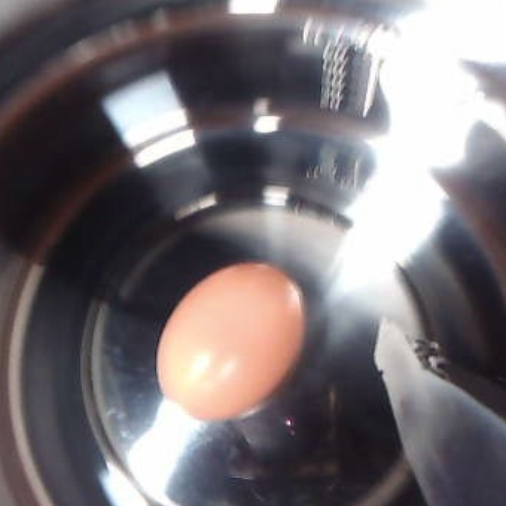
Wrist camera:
Input: Figure out the distance from the fingertips to the brown egg.
Output: 7.9 centimeters
